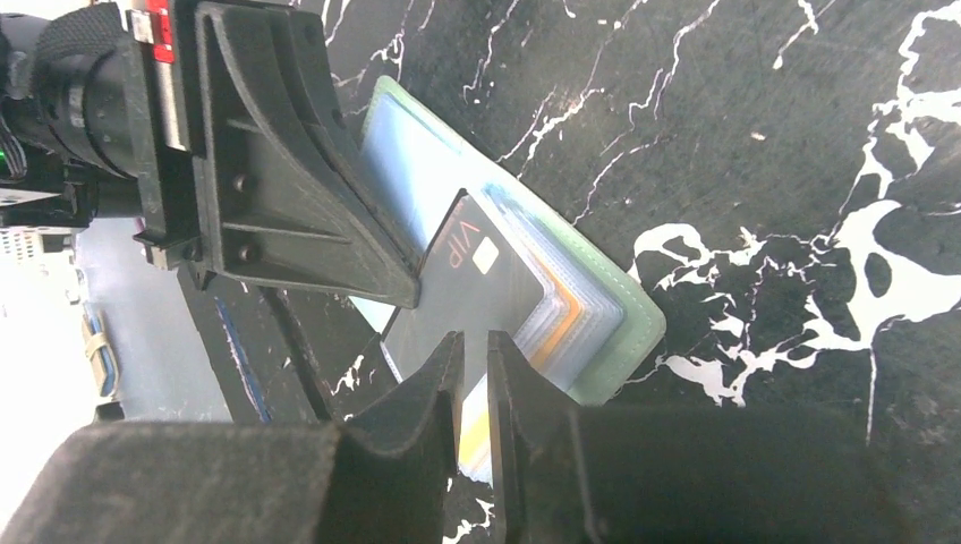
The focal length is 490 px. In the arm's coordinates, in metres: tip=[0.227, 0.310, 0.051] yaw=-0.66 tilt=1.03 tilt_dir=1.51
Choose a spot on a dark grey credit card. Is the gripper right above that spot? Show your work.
Dark grey credit card: pixel (482, 291)
Spot straight below the gripper: (546, 322)
Offset right in the picture ~ -0.014 m
Offset up in the picture ~ 0.012 m
Picture right, in the arm's axes = (cos(yaw), sin(yaw)) = (cos(-0.66), sin(-0.66)) = (0.790, -0.613)
Picture up, in the arm's axes = (-sin(yaw), cos(yaw)) = (0.613, 0.790)
Move = offset right * picture right + offset up * picture up = -0.014 * (0.790, -0.613) + 0.012 * (0.613, 0.790) = (-0.004, 0.018) m
Target = tip + move = (0.227, 0.310) + (-0.004, 0.018) = (0.223, 0.328) m
Distance to move = sqrt((-0.004)**2 + 0.018**2) = 0.018 m
Lined up (within 0.02 m)? 0.018 < 0.02, so yes
